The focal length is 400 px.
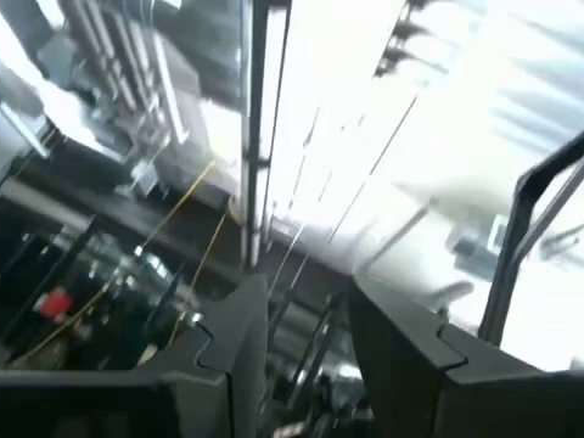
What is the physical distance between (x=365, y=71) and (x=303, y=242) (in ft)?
8.06

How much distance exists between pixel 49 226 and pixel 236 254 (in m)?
2.24

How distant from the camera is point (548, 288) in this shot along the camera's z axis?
3.11m

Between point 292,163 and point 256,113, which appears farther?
point 292,163

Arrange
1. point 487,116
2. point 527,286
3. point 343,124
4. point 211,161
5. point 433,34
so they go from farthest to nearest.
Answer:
point 211,161 > point 527,286 > point 343,124 > point 487,116 > point 433,34

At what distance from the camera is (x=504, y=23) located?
5.907ft

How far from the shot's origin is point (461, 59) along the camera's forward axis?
2019mm

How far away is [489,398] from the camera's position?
0.161 ft

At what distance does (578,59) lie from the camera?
1811mm

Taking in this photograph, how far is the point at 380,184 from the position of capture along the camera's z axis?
3178mm

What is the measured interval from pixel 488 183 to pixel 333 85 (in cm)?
125.1

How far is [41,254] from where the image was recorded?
4427 mm

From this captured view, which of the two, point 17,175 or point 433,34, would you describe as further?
point 17,175

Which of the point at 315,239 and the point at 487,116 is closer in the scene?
the point at 487,116

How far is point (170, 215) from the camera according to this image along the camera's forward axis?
486.6 centimetres

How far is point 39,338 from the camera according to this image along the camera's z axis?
4.12 m

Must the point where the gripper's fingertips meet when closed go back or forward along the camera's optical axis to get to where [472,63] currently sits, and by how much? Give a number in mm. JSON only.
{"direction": "forward", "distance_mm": 1919}

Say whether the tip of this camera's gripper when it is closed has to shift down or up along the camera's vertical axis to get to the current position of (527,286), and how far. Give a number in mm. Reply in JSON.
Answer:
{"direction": "down", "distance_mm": 518}

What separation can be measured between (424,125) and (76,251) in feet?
13.24

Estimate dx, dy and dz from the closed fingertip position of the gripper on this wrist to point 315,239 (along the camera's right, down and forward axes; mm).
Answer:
(245, 197, 4174)

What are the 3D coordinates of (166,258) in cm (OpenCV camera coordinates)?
(-151.4, 47.4, 466.9)

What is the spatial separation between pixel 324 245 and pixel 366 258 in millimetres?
479

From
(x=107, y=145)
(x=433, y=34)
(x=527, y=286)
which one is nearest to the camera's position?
(x=433, y=34)

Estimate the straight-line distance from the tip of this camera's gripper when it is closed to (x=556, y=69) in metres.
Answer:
2.29

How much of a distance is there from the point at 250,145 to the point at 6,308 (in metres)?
3.59

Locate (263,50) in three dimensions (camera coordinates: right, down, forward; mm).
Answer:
(-140, -815, 1908)

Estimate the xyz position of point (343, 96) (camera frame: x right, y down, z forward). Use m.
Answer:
(0.326, -0.778, 2.532)
